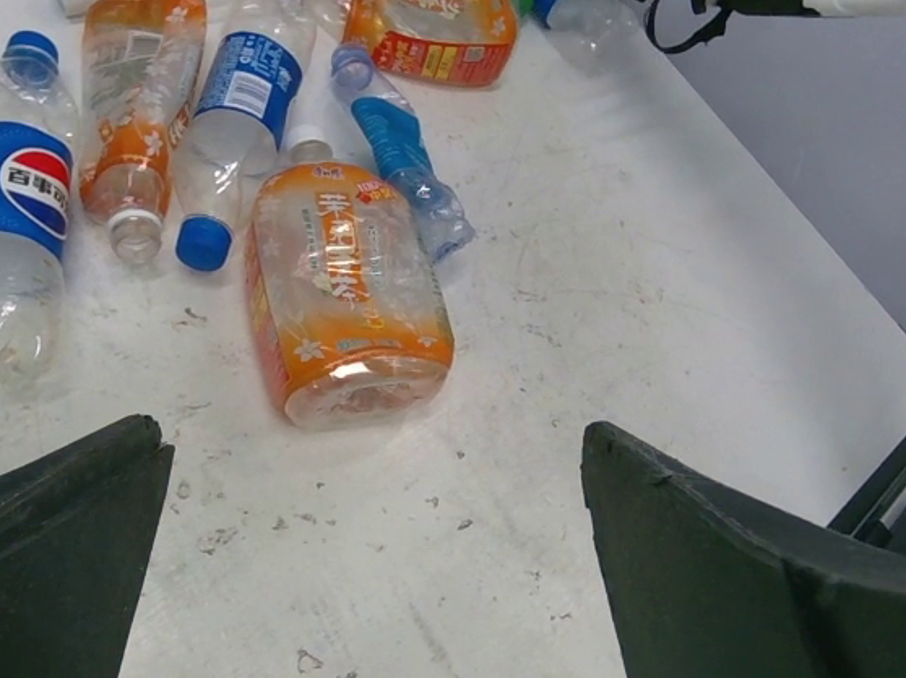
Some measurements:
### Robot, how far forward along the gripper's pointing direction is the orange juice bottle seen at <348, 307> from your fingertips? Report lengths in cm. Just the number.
18.1

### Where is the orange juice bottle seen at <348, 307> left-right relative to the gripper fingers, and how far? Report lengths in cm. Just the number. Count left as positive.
2.2

